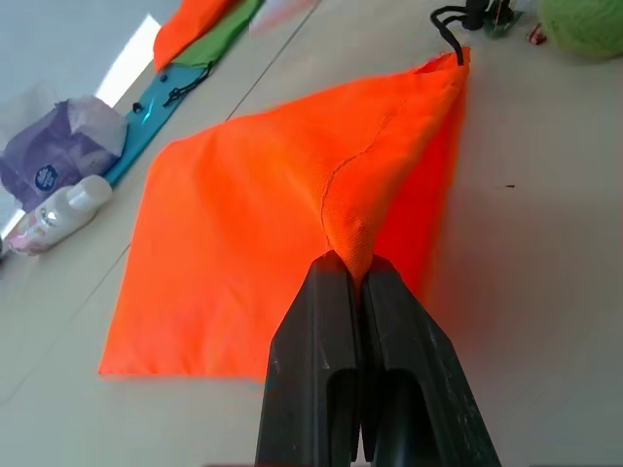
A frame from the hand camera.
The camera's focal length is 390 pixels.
**How far does the camera sit from the spot at [512, 449], in inches? Roughly is fine. Number only.**
3

**How far does the camera sit from the spot at [176, 53], in inches? Roughly is fine. Number only.**
18

**How far does the camera sit from the spot at [68, 316], in inches? Roughly is fine. Number only.**
11

**How far does the camera sit from the spot at [90, 148], in inches? Roughly is fine. Number only.**
15

**How far does the camera sit from the spot at [232, 53], in inches? Roughly is fine. Number only.**
15

**How far does the camera sit from the spot at [436, 309], in inches? Roughly is fine. Number only.**
4

**Is the spot at [166, 48] more than 35 inches from where the picture was taken? Reply YES or NO.**
NO

